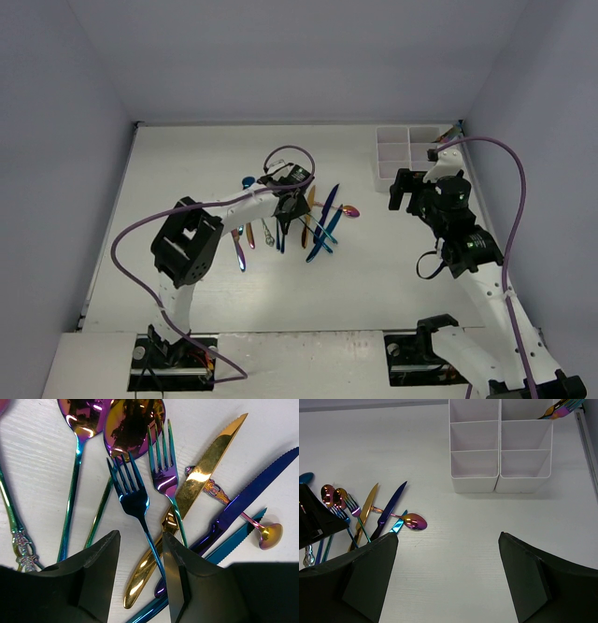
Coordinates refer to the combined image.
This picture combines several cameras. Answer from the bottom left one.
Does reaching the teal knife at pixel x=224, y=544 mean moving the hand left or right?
The teal knife at pixel x=224, y=544? right.
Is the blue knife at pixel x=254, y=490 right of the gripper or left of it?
I'd say right.
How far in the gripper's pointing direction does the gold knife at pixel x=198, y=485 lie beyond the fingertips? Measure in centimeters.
That'd be 4.2 centimetres.
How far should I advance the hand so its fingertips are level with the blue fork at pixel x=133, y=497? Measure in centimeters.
Approx. 2.1 centimetres.
